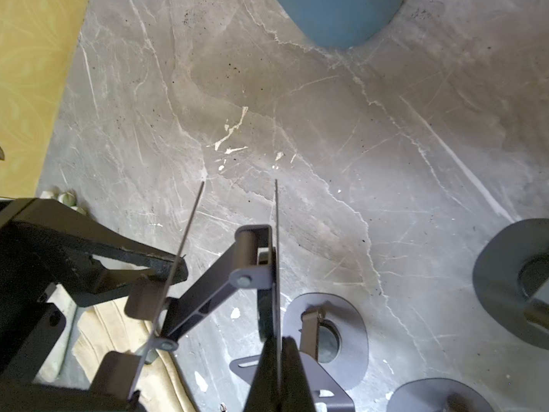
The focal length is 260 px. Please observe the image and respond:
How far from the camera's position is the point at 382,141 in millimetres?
239

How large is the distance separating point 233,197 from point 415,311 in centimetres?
20.6

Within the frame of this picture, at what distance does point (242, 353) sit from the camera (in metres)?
0.284

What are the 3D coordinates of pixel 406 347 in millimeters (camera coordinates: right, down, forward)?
(112, 112, 222)

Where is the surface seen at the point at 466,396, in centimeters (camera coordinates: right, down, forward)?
(15.0, 13.9, 20.3)

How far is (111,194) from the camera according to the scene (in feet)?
1.280

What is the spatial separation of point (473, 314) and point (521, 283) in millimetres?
39

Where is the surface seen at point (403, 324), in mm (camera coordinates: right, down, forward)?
(111, 95, 224)

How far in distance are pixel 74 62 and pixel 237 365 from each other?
0.549 m

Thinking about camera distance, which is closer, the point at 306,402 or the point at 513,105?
the point at 306,402

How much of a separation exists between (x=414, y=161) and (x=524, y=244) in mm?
97

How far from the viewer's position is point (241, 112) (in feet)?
0.996

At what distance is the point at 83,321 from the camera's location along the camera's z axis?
1.245ft

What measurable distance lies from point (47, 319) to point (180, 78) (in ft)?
1.013

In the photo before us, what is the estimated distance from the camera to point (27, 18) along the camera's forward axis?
0.427m

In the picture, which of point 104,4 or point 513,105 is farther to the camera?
point 104,4

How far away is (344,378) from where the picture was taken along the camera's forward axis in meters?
0.240

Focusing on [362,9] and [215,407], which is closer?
[362,9]

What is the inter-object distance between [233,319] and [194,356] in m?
0.071

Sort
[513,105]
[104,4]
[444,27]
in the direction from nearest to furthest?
[513,105] < [444,27] < [104,4]

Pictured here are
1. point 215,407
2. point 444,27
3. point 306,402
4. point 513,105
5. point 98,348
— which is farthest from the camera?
point 98,348

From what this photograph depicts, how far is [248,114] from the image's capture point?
29.9 cm

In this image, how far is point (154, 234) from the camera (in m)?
0.348
